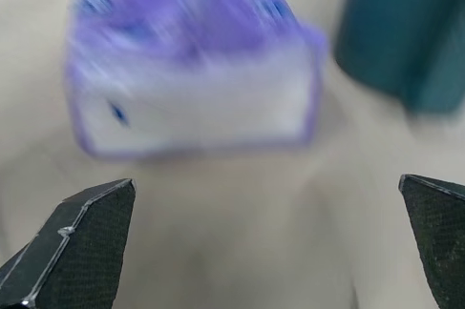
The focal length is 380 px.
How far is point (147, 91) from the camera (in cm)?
13.3
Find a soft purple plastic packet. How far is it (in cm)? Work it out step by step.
Location: (190, 63)
Opposite edges: (68, 39), (323, 39)
Size in pixels = 323 − 68 = 255 px
Real size ≈ 9.3 cm
Distance from the camera = focal length × real size / size in pixels = 380 × 9.3 / 255 = 13.9 cm
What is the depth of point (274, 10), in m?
0.141
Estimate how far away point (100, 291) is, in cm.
7.6
